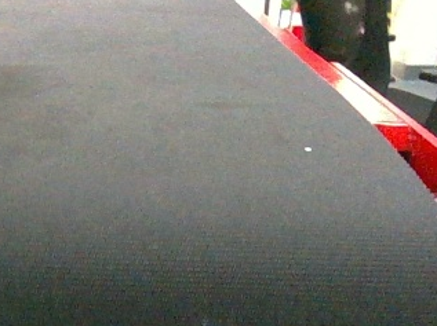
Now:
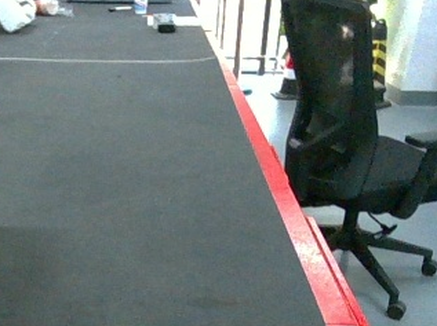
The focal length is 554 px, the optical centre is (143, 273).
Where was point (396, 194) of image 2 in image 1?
hidden
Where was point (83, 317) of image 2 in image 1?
[66, 114]
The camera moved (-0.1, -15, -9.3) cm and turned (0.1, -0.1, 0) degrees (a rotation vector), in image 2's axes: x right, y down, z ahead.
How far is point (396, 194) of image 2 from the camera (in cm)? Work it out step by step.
Same point in image 1: hidden, so can't triangulate
Depth by eye ≈ 168.8 cm
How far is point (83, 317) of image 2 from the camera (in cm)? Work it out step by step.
Same point in image 1: (66, 114)
Lens distortion: small
With the camera's turn undone = (66, 114) rotated by (-0.1, 0.1, 0) degrees = (67, 115)
Shift in y = 115 - 317 = -202 px
Pixels from centre = 115 - 273 = -158 px
Depth = (focal length · move down - pixels from centre · move ahead) / shift = (554 · (-15) - (-158) · (-9.3)) / (-202) = (-8310 - 1469.4) / (-202) = -9779.4 / (-202) = 48.4 cm
